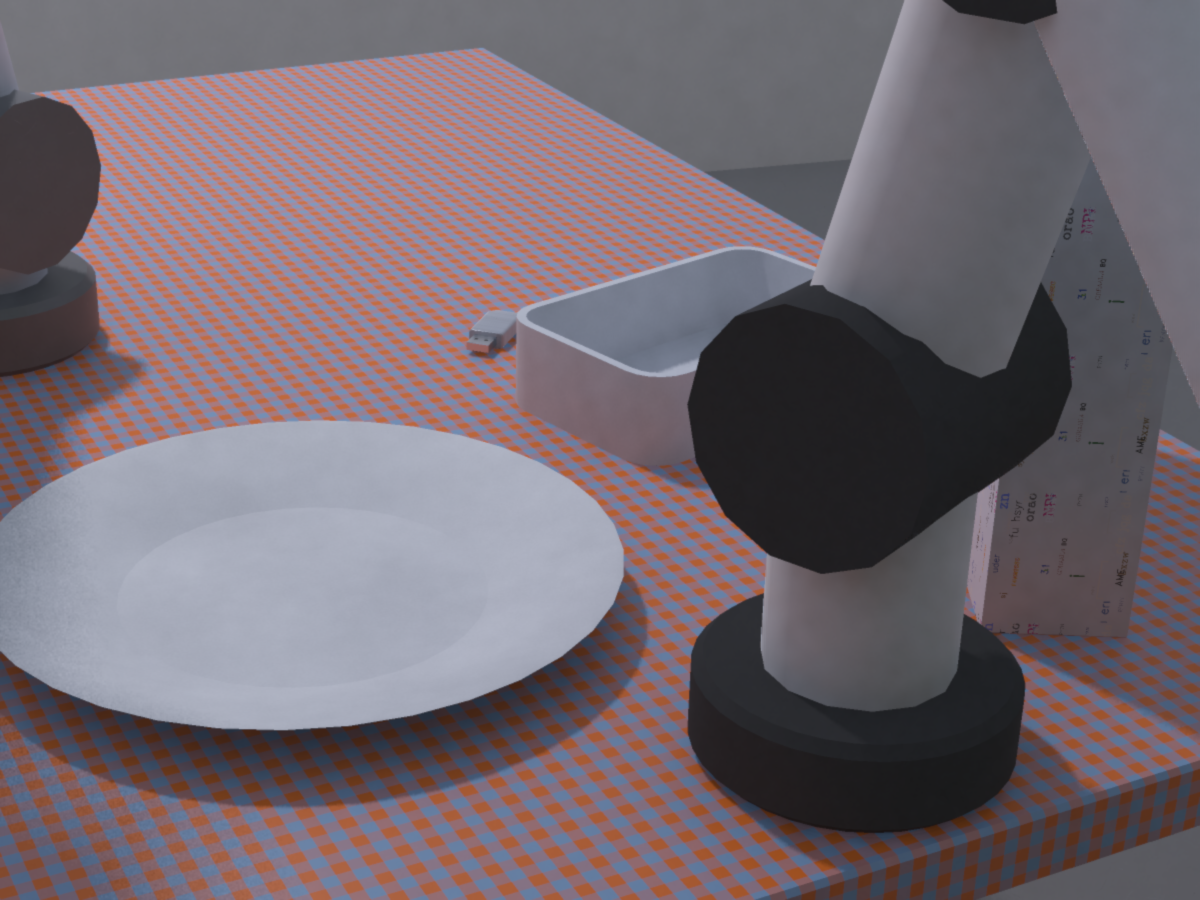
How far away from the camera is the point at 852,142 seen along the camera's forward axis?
349.4 cm

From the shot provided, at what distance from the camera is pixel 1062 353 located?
683mm

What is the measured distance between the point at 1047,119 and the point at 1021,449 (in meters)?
0.132

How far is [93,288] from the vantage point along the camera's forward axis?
41.11 inches

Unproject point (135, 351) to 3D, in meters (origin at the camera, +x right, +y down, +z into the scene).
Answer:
(-0.235, -0.050, 1.045)

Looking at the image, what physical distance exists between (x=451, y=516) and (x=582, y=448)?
0.335ft

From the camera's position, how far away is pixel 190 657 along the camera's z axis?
77.1 centimetres

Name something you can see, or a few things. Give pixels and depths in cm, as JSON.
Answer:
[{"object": "plate", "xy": [301, 574], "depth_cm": 83.1}]

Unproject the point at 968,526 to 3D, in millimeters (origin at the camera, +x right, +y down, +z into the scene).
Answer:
(122, 25, 685)

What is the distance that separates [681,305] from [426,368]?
137 millimetres

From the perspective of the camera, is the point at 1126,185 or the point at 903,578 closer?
the point at 1126,185

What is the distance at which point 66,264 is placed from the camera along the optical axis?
1.056m

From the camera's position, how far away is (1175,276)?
0.519m

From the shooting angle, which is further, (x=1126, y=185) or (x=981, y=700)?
(x=981, y=700)

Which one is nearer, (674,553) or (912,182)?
(912,182)

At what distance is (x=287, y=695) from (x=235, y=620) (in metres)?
0.065

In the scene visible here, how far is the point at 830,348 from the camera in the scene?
62.7cm

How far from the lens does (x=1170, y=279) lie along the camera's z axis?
1.713ft
